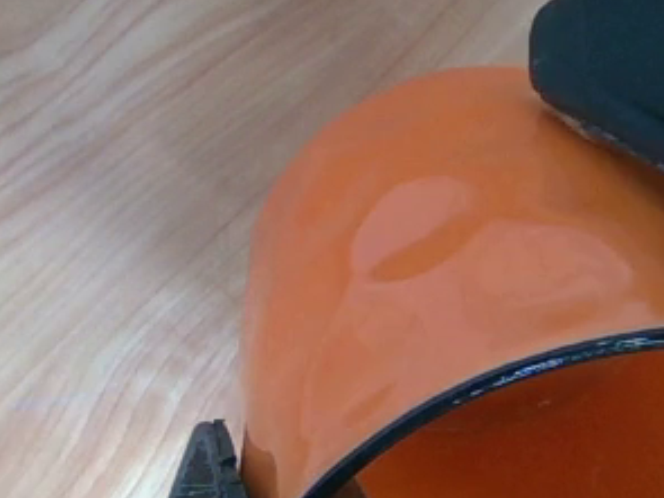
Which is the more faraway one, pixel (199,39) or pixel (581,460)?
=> pixel (199,39)
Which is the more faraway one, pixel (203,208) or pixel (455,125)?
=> pixel (203,208)
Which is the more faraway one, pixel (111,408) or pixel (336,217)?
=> pixel (111,408)
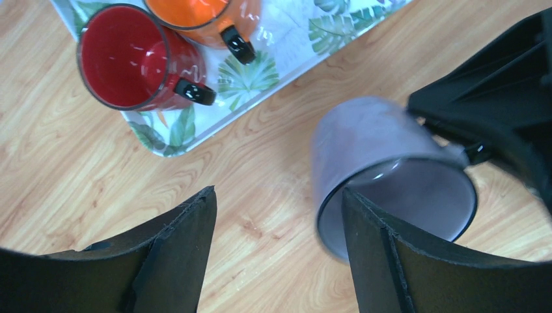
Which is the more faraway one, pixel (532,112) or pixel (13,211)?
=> pixel (13,211)
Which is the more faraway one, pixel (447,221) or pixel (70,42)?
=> pixel (70,42)
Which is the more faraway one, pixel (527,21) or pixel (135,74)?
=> pixel (135,74)
